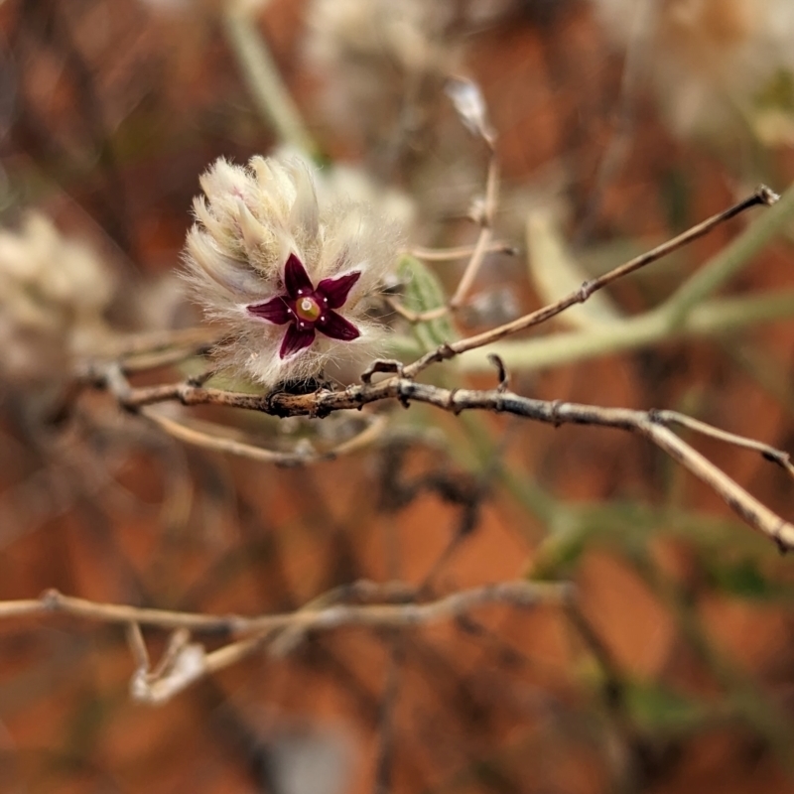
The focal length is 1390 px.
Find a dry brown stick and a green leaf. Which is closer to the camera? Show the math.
Dry brown stick: at (591, 287), depth ≈ 12.2 cm
Green leaf: at (562, 273), depth ≈ 19.0 cm
Comparison: 12.2 < 19.0
Closer: dry brown stick
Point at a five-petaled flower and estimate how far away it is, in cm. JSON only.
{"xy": [288, 270], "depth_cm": 12.1}
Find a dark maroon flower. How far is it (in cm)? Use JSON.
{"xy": [309, 308], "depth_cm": 12.1}
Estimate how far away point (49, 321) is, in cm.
18.8
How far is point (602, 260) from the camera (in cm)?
24.7
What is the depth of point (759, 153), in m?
0.20
